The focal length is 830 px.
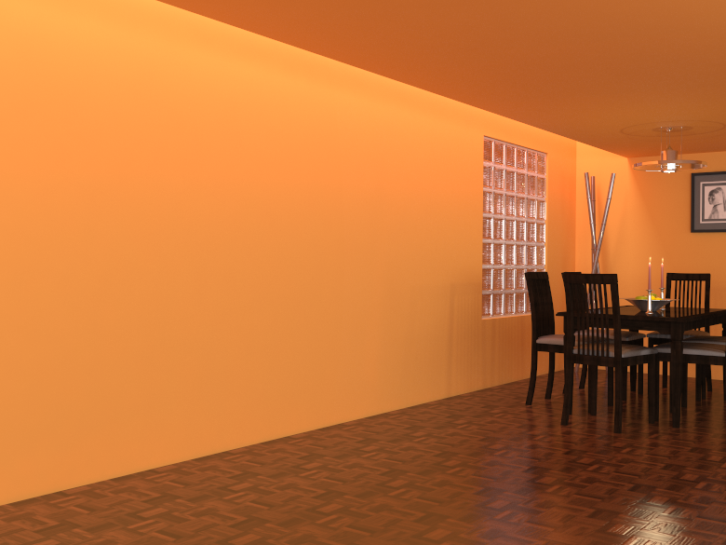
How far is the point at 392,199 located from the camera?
4.70 meters

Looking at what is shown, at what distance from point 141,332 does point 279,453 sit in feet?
2.77

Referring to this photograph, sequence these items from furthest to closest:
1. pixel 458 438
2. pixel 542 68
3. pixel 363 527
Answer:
pixel 458 438 → pixel 542 68 → pixel 363 527

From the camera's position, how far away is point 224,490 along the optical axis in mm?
3014

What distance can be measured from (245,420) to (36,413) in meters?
1.08

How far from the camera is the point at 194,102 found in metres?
3.45

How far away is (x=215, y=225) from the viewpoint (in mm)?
3564

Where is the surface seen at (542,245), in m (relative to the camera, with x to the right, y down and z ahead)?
(1.38, -0.21, 6.44)

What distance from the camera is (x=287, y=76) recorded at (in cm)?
394

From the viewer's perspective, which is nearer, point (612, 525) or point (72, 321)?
point (612, 525)

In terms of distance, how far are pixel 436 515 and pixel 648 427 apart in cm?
206

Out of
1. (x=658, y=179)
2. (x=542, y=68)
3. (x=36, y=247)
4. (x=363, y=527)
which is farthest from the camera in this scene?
(x=658, y=179)

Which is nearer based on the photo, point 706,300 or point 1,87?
point 1,87

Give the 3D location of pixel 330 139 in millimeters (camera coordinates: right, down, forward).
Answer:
(-166, -684, 4227)

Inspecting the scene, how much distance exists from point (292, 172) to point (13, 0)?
61.4 inches

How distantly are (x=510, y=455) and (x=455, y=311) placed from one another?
1.72 meters

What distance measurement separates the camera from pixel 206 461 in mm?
3442

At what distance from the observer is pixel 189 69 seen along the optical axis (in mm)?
3425

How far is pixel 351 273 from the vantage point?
4391mm

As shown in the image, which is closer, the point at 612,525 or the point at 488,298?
the point at 612,525

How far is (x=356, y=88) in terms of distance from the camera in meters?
4.41

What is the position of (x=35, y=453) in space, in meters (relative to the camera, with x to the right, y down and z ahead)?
(-1.15, 0.64, 2.87)

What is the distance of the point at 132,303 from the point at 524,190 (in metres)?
3.72
